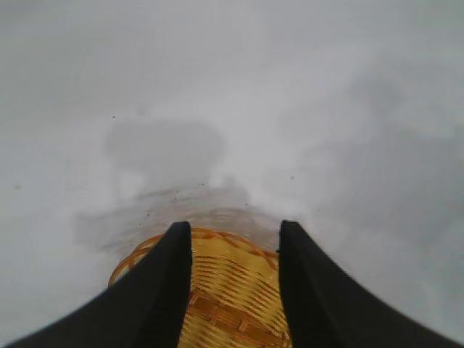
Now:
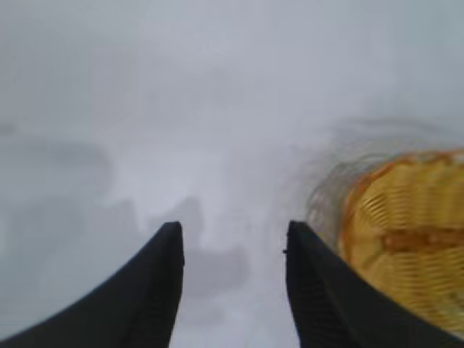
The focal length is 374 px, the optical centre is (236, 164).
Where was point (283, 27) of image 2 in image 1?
[224, 169]
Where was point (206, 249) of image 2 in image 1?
out of view
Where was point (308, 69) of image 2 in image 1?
[258, 201]
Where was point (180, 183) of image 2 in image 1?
out of view
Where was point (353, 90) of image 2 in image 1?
[311, 202]
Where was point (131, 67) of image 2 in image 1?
[99, 265]
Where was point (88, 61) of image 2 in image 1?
[66, 274]
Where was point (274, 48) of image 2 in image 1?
[219, 194]
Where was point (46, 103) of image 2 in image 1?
[46, 319]
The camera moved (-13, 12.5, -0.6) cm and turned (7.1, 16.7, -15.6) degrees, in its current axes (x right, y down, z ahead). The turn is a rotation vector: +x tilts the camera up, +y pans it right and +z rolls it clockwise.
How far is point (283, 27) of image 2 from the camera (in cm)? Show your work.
Same point in image 1: (224, 169)
Lens distortion: small
Corrected for the turn = (224, 169) rotated by (-7.1, -16.7, 15.6) degrees = (104, 198)
Parallax in x = 104 - 283 = -179 px
Pixels from centre = 104 - 236 = -132 px
Depth = (focal length * move right - pixels from centre * move ahead) / parallax = (374 * (-13) - (-132) * (-0.6)) / (-179) = (-4862 - 79.2) / (-179) = -4941.2 / (-179) = 27.6 cm
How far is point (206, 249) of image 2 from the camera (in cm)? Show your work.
Same point in image 1: out of view, so can't triangulate
Depth: about 23.1 cm
